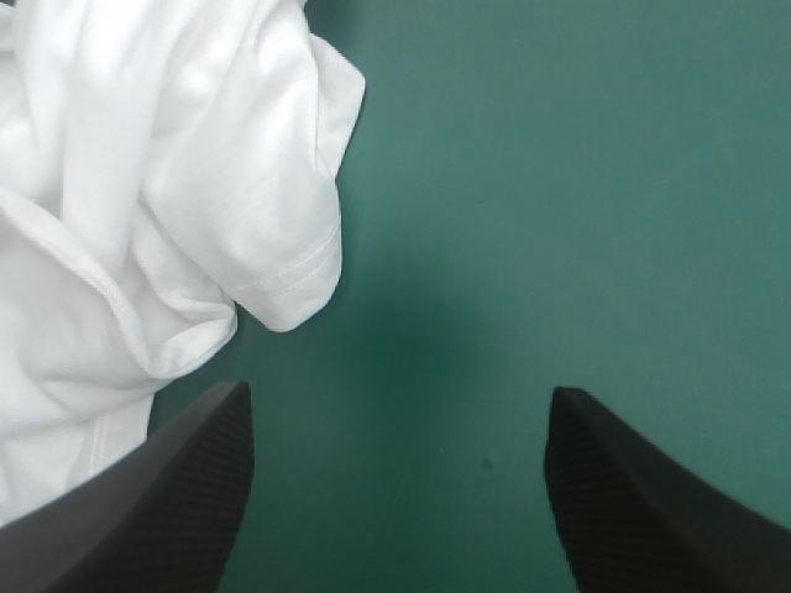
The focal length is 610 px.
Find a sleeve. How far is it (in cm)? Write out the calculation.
Location: (245, 194)
Endpoints: (219, 284), (331, 48)
Apparent size = √((331 − 219)² + (284 − 48)²) = 261 px
Physical size ≈ 10.2 cm
Distance from the camera = focal length × physical size ÷ apparent size = 610 × 10.2 ÷ 261 = 23.8 cm
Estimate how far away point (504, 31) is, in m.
0.26
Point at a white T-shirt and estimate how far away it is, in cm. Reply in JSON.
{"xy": [174, 130], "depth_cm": 23.5}
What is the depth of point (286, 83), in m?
0.23
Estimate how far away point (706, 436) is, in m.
0.25
